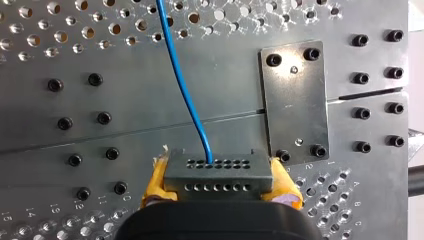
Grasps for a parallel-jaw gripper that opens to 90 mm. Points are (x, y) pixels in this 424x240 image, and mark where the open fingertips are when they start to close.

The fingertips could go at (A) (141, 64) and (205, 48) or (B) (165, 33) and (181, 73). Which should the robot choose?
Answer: A

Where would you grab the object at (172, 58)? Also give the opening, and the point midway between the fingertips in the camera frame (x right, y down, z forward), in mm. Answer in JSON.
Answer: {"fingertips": [[155, 59], [189, 49]], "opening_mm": 26, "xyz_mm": [-31, -56, 226]}

